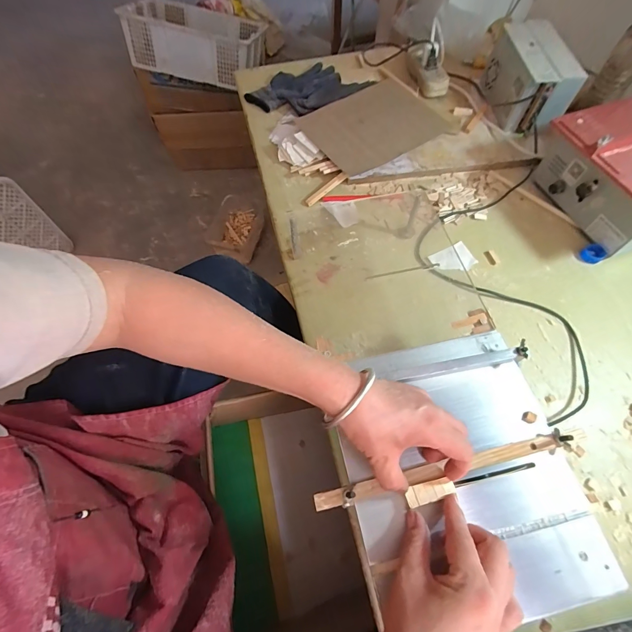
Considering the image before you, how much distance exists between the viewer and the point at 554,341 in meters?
0.522

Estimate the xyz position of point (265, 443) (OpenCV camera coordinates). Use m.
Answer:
(-0.107, 0.270, 0.724)

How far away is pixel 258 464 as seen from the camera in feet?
2.264

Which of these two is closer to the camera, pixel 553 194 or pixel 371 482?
pixel 371 482

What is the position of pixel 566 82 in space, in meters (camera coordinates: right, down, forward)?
(0.456, -0.425, 0.624)

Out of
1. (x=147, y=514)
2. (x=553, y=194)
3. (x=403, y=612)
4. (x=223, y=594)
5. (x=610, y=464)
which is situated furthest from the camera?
(x=553, y=194)

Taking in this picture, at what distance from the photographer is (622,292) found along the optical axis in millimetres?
557

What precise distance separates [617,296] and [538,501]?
0.399m

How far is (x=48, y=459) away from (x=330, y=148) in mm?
679

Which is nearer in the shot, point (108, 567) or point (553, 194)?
point (108, 567)

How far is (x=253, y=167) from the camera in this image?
171.0 centimetres

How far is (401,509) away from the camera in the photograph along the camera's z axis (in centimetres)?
34.2

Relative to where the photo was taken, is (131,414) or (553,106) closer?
(131,414)

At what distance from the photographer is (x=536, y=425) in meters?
0.377

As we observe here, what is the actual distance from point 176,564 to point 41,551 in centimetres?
16.4

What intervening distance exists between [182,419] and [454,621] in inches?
13.64

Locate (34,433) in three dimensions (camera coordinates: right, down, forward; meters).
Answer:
(-0.306, 0.128, 0.372)

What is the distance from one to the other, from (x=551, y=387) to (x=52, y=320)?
58.9 centimetres

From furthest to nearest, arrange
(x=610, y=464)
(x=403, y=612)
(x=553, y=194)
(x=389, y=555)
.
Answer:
(x=553, y=194) > (x=610, y=464) > (x=389, y=555) > (x=403, y=612)

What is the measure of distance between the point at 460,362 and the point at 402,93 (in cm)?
65.3

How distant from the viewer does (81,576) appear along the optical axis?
0.314 meters

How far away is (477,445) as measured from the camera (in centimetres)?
37.1

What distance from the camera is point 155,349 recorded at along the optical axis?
12.46 inches
